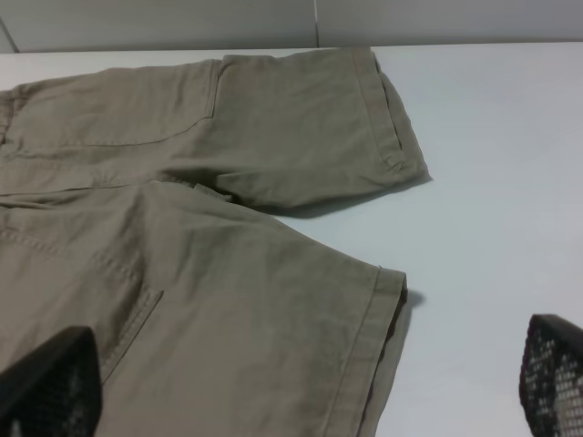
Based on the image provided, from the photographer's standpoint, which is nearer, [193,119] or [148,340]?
[148,340]

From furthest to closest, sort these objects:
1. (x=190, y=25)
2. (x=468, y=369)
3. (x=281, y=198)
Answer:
(x=190, y=25)
(x=281, y=198)
(x=468, y=369)

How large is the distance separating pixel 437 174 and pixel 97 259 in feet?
1.046

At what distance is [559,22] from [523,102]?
13.6cm

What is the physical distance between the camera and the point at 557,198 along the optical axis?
0.501 m

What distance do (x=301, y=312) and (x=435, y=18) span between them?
0.420 metres

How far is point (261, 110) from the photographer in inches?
23.06

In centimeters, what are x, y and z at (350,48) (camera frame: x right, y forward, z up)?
(6.6, 64.7, 19.8)

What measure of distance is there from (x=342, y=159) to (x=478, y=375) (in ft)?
0.757

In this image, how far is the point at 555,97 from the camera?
0.591 m

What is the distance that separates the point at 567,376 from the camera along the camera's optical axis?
0.330ft

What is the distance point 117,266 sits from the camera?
1.524 ft

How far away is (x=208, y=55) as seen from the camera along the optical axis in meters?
0.702

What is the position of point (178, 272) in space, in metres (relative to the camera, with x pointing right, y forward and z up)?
(-0.097, 0.466, -0.045)

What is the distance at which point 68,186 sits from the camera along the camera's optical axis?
0.533 meters

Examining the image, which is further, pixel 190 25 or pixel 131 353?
pixel 190 25

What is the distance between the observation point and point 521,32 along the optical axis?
66.4 cm

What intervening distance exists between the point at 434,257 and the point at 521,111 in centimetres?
21.7

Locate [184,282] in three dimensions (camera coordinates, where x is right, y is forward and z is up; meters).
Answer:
(-0.091, 0.463, -0.053)

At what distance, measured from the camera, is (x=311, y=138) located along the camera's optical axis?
0.558 m

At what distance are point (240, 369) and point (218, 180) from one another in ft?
0.610

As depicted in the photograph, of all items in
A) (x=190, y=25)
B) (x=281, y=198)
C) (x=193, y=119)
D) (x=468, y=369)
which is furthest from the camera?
(x=190, y=25)
